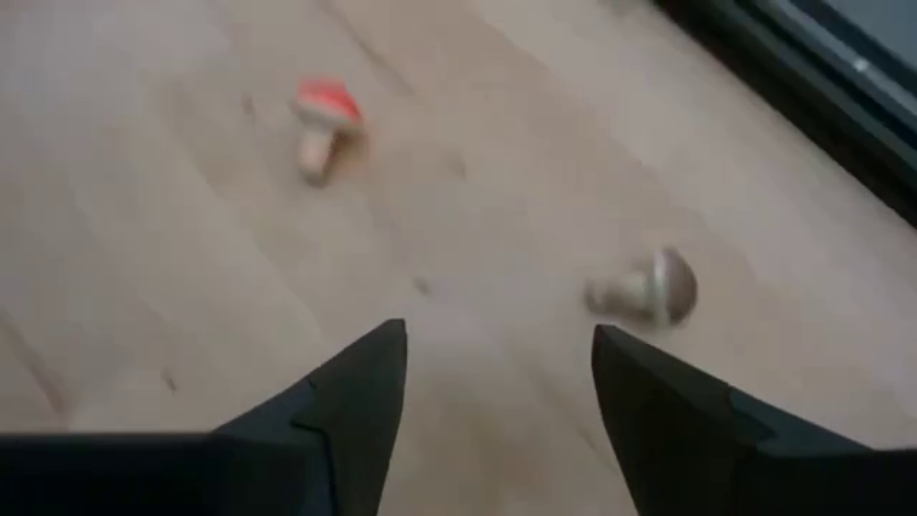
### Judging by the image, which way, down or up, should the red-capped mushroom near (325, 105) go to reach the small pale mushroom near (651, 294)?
down

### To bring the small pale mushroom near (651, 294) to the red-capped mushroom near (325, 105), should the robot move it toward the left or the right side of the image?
left

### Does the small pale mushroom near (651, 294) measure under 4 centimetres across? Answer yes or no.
yes

